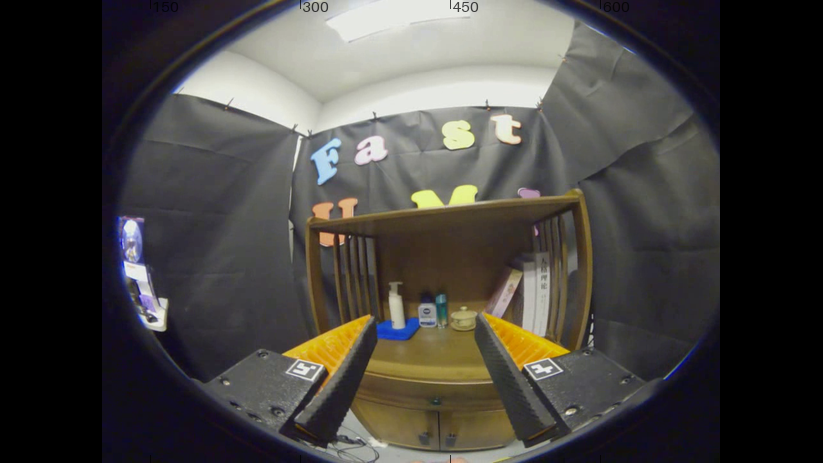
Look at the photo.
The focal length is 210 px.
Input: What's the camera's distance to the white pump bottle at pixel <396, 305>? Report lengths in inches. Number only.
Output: 24.2
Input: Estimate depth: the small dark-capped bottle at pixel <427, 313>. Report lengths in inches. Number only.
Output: 24.4
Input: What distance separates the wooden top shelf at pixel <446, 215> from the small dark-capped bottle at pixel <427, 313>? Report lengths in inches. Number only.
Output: 16.5
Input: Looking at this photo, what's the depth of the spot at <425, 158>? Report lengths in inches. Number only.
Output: 43.6
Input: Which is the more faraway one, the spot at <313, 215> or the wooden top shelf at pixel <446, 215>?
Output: spot at <313, 215>
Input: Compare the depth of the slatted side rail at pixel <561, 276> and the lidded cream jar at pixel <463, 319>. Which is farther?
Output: lidded cream jar
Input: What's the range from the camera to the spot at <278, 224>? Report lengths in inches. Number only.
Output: 43.4
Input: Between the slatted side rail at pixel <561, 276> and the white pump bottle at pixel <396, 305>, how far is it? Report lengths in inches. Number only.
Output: 19.1
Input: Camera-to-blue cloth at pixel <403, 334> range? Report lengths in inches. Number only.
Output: 22.1
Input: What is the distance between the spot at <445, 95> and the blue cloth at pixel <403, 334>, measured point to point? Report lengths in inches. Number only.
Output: 71.3
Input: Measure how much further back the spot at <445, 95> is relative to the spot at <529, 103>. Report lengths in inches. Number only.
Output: 10.0
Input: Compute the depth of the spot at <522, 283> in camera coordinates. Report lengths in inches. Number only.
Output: 18.1
